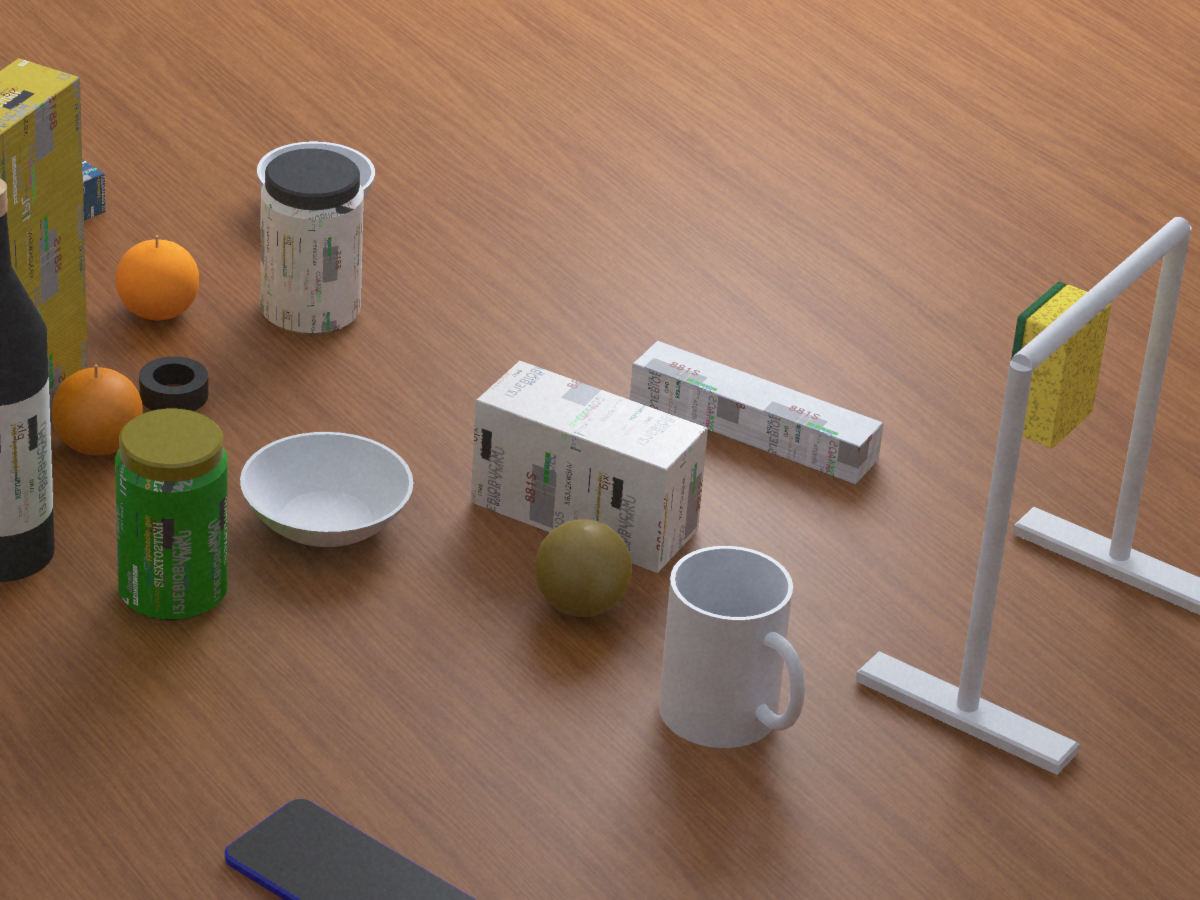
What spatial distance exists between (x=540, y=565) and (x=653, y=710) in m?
0.14

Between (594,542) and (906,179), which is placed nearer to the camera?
(594,542)

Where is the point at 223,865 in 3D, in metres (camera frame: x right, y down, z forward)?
(-0.241, 0.266, 2.169)

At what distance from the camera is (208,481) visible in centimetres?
231.6

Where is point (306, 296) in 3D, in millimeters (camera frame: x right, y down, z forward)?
(-230, -120, 2659)

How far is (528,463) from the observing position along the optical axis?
2465mm

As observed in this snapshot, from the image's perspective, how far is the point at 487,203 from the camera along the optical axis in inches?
113.04

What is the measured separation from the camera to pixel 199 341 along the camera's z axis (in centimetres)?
266.9

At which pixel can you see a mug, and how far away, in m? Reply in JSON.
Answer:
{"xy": [728, 648], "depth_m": 2.249}

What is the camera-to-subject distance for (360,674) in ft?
7.67

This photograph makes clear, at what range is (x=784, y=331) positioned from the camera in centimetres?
273.5

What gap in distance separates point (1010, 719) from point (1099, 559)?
0.689 ft

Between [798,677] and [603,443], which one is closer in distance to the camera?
[798,677]

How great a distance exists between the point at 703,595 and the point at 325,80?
889mm

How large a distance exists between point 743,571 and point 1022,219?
27.95 inches

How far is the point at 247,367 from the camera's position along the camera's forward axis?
8.671 ft

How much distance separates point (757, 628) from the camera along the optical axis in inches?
88.33

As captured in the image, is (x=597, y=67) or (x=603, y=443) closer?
(x=603, y=443)

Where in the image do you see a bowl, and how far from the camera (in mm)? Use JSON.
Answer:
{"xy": [326, 487], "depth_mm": 2508}
